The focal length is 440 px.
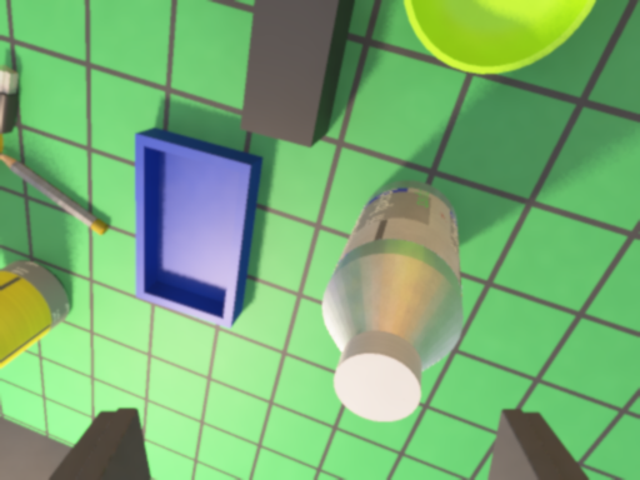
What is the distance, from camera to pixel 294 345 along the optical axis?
345 mm

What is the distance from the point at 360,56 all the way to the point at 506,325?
195 mm

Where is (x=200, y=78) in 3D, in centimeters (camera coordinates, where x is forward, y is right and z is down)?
(27.3, -7.5, -10.1)

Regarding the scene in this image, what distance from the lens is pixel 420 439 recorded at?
35.2 cm

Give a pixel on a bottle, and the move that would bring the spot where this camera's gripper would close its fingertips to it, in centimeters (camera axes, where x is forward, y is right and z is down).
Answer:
[395,299], offset (4.5, 2.9, -3.4)

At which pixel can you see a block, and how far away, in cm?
(294, 68), 21.8 cm

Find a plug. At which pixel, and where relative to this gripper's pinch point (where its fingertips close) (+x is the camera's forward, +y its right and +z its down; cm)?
[8,99], offset (18.1, -21.5, -15.4)

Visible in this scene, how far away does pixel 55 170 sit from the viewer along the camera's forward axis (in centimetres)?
33.2

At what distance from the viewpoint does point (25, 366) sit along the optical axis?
1.462ft

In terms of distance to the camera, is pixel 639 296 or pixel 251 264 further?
pixel 251 264

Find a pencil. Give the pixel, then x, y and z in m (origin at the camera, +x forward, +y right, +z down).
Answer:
(55, 195), at (0.331, -0.200, -0.034)

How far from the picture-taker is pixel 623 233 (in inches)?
9.81

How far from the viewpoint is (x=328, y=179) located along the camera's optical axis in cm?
28.0

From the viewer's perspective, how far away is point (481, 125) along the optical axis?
244mm

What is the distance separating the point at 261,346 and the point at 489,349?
17.2 centimetres

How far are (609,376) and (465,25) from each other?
0.787 feet

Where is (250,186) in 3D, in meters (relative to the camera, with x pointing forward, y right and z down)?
(0.278, -0.044, -0.034)

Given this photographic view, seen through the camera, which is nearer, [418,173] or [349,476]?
[418,173]

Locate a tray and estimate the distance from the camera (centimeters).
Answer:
[194,224], 31.7 centimeters

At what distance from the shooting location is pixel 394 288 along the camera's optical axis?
0.169 metres

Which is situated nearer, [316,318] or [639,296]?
[639,296]

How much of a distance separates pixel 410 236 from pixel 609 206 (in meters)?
0.133
